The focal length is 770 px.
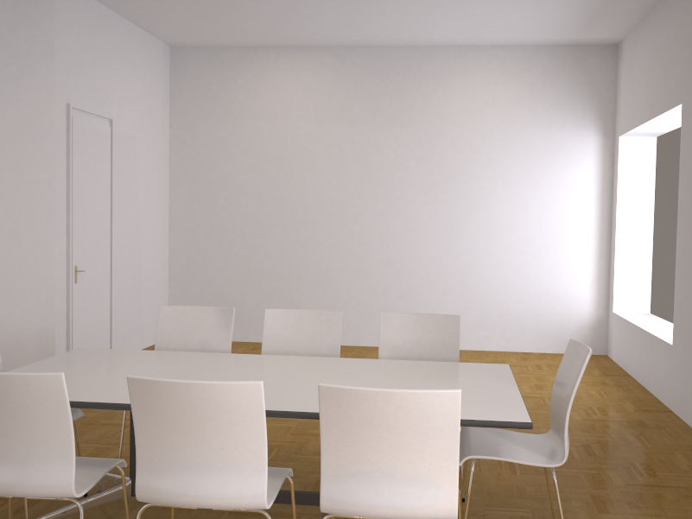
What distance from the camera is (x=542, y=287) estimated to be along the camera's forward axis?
8708 millimetres

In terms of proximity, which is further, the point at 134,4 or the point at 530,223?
the point at 530,223

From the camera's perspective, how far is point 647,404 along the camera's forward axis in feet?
20.5

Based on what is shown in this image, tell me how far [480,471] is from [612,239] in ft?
15.7

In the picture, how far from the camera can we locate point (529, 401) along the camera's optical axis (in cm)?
630

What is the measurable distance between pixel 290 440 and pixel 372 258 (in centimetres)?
410

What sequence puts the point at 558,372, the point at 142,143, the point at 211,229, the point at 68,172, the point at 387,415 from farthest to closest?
the point at 211,229 > the point at 142,143 > the point at 68,172 > the point at 558,372 > the point at 387,415

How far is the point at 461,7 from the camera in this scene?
718cm

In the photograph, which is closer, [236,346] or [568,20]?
[568,20]

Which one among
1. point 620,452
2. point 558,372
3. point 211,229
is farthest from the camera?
point 211,229

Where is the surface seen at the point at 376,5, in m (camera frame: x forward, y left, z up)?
(7.20, -0.29, 2.39)

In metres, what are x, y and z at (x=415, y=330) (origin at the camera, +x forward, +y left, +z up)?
(4.53, -0.42, -0.42)

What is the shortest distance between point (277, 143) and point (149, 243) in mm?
1880

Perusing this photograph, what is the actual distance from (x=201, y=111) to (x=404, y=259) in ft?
9.78

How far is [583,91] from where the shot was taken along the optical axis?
854 cm

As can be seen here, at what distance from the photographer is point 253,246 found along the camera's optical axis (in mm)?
9152

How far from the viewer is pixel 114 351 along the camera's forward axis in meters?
4.26

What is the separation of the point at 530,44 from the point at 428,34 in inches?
48.8

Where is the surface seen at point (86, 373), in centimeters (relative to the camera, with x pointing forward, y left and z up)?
(367, 122, -54)

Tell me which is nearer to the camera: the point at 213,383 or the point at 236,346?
the point at 213,383

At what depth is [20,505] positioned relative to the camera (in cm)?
393

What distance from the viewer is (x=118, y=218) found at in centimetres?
791

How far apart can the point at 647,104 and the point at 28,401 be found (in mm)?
6203
